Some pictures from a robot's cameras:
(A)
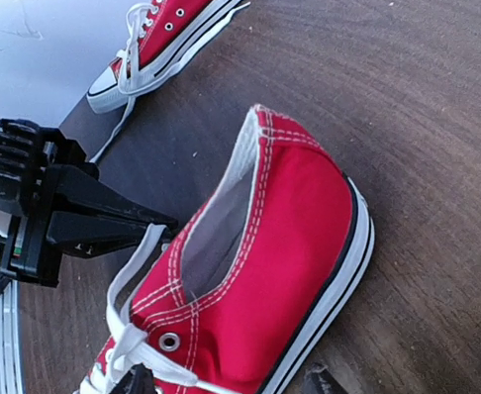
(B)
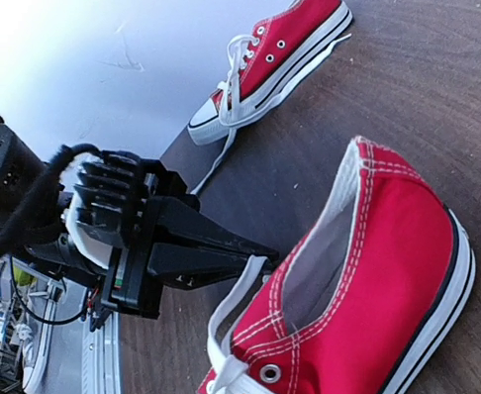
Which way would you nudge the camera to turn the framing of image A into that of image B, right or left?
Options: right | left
left
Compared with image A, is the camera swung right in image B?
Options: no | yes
no
